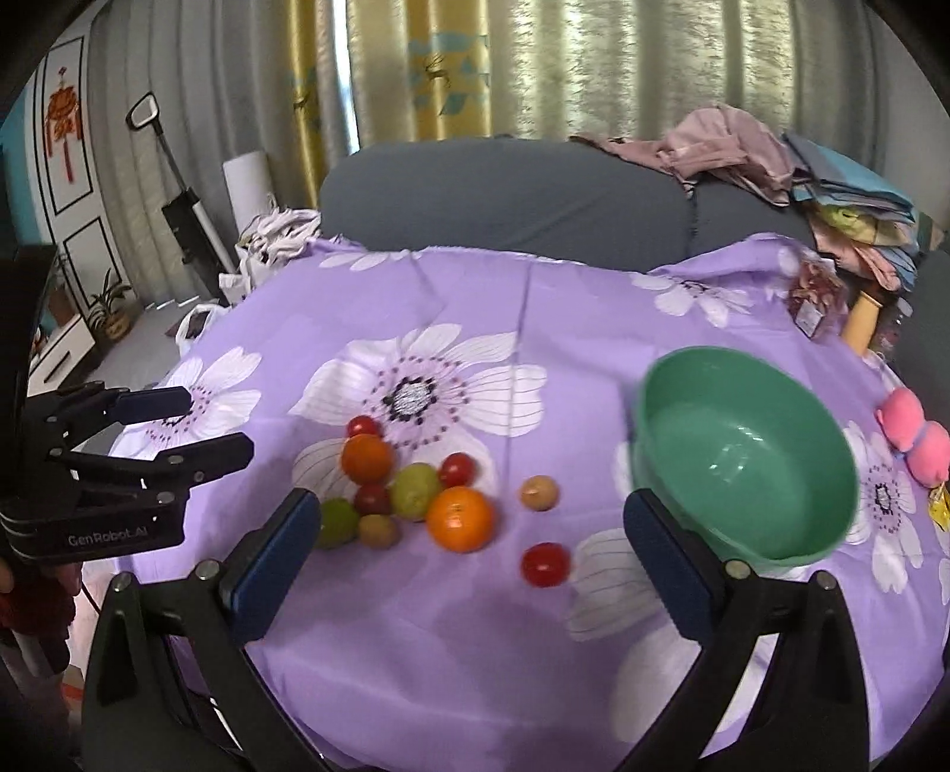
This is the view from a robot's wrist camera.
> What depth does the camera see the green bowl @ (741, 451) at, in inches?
10.5 in.
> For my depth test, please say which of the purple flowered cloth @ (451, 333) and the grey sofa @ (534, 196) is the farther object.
The grey sofa.
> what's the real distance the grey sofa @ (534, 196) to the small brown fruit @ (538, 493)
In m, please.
0.533 m.
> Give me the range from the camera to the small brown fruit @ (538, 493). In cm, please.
24.5 cm.
